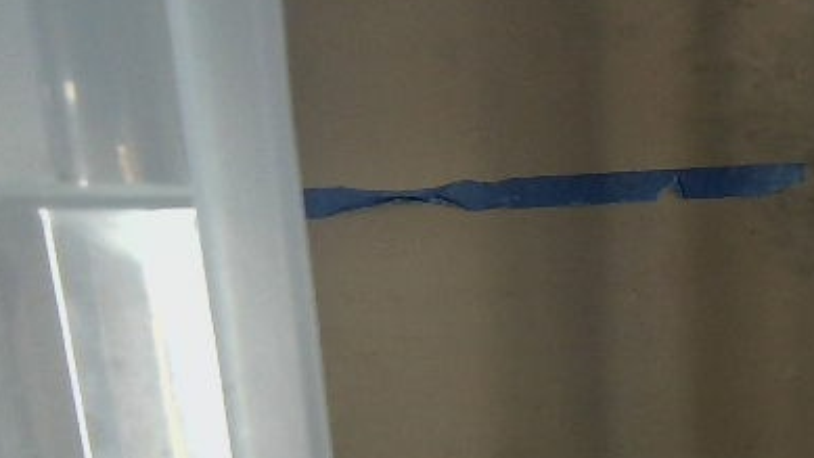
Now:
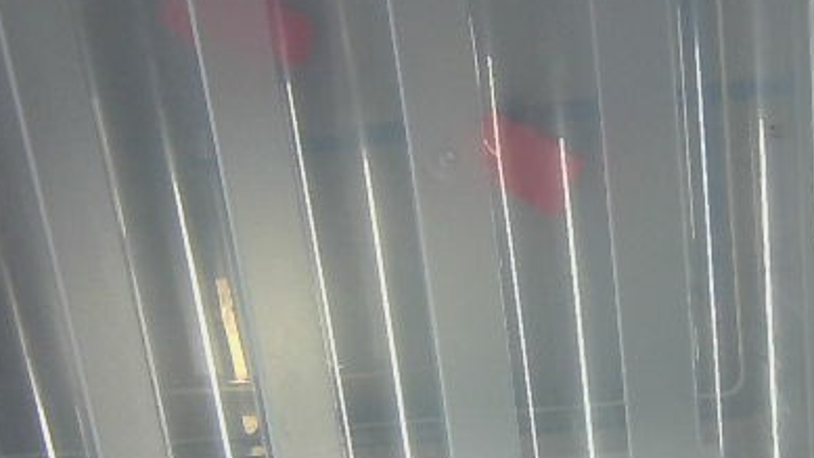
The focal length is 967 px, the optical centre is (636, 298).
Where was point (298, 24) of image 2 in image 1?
out of view
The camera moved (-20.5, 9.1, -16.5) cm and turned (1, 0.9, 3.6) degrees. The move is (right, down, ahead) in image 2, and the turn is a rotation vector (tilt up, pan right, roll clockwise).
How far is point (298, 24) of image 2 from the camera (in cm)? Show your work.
In image 1: out of view, so can't triangulate
Depth by eye: about 32.5 cm
